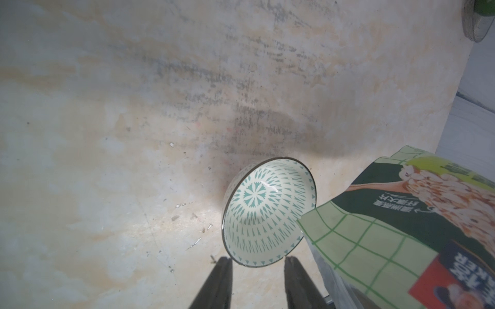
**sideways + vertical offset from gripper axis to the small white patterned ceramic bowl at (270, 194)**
right by 2.5 cm and down by 5.4 cm

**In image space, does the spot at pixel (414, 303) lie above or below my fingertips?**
below

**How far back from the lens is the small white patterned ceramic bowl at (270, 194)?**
23.3 cm

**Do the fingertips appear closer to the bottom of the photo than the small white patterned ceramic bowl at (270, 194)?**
yes

